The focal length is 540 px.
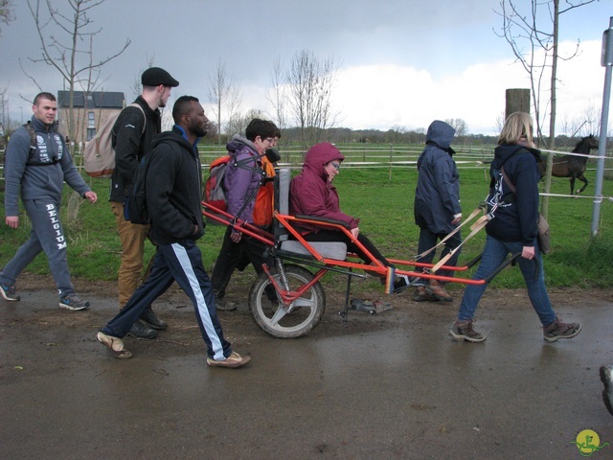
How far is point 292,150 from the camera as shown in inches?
856

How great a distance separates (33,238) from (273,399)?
3366 millimetres

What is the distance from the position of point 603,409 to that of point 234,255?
347 cm

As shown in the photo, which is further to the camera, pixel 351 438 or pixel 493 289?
pixel 493 289

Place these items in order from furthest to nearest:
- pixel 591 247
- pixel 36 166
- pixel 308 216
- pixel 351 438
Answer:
pixel 591 247 → pixel 36 166 → pixel 308 216 → pixel 351 438

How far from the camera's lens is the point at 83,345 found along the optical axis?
442 cm

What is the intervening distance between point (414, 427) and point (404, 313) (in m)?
2.26

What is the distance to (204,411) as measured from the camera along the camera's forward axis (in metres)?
3.38

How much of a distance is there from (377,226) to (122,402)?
24.8ft

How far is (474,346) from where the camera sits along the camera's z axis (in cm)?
461

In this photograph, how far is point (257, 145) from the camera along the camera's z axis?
17.1 ft

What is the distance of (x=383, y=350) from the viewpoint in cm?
447

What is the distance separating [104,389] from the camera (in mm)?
3648

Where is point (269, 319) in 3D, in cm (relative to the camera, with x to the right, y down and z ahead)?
(-33, 79, 479)

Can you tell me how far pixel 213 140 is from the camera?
34031 millimetres

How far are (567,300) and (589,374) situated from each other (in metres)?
1.99

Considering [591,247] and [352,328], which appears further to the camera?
[591,247]

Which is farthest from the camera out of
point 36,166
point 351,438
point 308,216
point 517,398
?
point 36,166

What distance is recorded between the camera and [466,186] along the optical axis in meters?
23.1

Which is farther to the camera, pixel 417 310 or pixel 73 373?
pixel 417 310

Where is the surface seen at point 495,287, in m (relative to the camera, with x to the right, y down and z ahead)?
(2.20, 0.66, 6.29)

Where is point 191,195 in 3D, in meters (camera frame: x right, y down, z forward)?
(-0.85, -0.25, 3.98)

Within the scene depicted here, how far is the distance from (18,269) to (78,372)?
7.12ft
